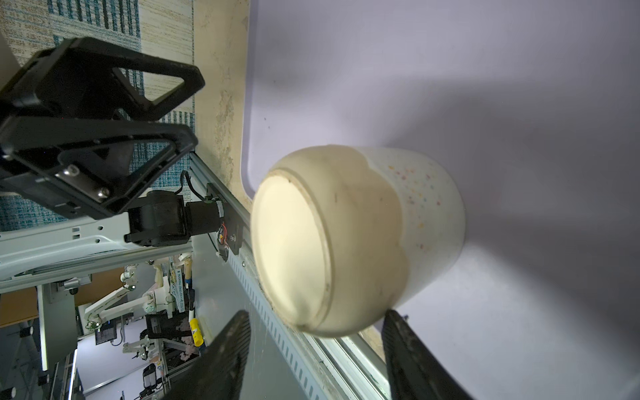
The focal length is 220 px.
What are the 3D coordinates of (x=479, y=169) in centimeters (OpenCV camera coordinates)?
(8.6, -1.4, 11.9)

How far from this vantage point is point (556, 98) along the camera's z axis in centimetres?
9.6

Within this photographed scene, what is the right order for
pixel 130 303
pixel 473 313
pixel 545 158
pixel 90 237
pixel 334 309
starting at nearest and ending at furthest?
pixel 334 309 → pixel 545 158 → pixel 473 313 → pixel 90 237 → pixel 130 303

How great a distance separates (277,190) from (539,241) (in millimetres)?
122

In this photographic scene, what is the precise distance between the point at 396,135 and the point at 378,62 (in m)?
0.051

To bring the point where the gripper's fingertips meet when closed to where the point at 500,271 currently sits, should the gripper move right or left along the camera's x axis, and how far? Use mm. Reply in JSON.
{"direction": "right", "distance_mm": 96}

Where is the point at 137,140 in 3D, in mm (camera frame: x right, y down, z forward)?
(-105, -31, 132)

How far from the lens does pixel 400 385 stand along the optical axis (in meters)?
0.079

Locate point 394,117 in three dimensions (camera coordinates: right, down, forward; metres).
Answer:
(0.054, -0.051, 0.154)

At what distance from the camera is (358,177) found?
0.286ft

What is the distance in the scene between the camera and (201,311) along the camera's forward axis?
0.719 metres

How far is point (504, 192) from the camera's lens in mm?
112

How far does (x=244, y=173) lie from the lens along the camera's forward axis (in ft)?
1.136

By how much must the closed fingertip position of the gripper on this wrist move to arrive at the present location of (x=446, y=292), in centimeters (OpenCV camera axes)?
(8.1, 0.4, 4.4)

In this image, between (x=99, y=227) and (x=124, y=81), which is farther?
(x=99, y=227)

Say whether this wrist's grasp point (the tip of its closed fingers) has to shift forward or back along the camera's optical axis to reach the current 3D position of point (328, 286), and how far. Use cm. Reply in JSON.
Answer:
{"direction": "back", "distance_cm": 1.8}

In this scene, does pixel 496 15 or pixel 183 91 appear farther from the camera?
pixel 183 91

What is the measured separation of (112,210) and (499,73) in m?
0.240

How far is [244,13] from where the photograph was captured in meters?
0.322

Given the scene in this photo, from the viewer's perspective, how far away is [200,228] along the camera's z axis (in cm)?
42.5

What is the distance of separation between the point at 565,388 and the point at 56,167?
268 mm

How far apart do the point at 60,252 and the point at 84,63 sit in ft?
1.054

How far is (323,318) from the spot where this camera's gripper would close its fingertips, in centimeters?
1.7

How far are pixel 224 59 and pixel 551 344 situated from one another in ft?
1.611

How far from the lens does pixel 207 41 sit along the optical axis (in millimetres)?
464

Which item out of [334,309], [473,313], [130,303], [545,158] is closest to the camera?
[334,309]
